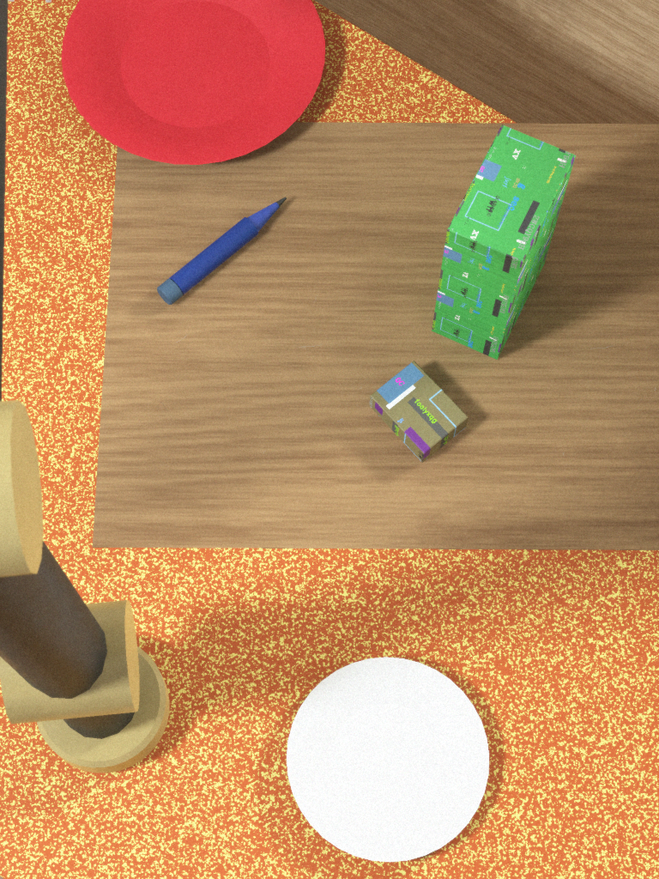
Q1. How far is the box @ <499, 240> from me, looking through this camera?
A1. 109 cm

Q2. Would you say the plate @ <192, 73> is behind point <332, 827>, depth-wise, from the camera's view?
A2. yep

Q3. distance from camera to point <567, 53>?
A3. 167 cm

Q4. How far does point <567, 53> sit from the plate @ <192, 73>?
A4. 52 cm

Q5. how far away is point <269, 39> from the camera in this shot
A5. 135 cm

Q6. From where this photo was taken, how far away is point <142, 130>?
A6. 131 cm

